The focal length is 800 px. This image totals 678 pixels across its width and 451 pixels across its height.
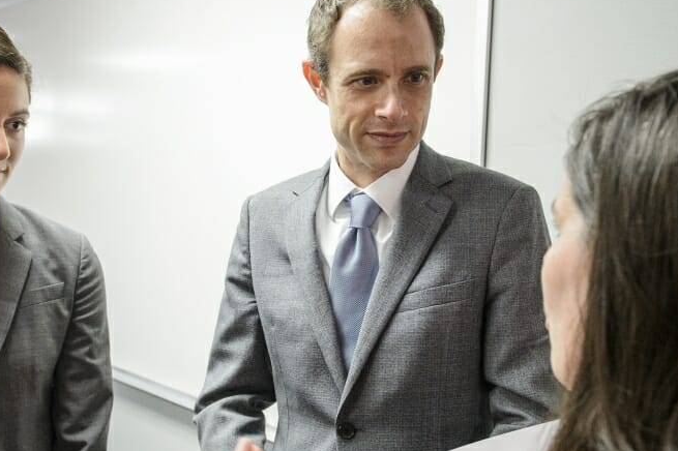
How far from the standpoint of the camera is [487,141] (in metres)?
1.66

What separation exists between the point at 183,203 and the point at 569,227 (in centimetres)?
178

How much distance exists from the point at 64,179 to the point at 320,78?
185cm

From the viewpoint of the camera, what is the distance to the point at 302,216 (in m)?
1.31

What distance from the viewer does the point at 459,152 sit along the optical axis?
5.61ft

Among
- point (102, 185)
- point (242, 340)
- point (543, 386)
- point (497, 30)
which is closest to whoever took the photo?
point (543, 386)

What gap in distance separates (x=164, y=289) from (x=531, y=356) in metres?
1.56

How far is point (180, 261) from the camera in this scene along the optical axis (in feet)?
7.90

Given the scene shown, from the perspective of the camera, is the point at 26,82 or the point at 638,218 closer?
the point at 638,218

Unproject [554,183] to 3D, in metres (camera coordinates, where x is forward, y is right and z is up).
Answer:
(1.56, 0.40, 0.08)

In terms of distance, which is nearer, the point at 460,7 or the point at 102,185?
the point at 460,7

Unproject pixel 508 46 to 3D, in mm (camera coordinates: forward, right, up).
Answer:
(1612, 326, 346)

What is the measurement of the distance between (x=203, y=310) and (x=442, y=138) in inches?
37.8

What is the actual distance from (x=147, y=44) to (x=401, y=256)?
1559 mm

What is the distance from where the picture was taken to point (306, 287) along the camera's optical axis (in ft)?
4.10

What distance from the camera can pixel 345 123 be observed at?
126 centimetres

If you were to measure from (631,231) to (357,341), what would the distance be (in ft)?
2.00

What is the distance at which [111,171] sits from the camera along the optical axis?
8.76 feet

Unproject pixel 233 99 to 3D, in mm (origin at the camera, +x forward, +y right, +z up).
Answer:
(2190, -288, 341)

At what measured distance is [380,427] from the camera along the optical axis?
1.17 metres

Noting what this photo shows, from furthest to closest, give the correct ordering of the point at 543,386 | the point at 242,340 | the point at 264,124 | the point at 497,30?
the point at 264,124, the point at 497,30, the point at 242,340, the point at 543,386

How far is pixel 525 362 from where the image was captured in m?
1.15

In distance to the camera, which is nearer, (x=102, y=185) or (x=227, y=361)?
(x=227, y=361)
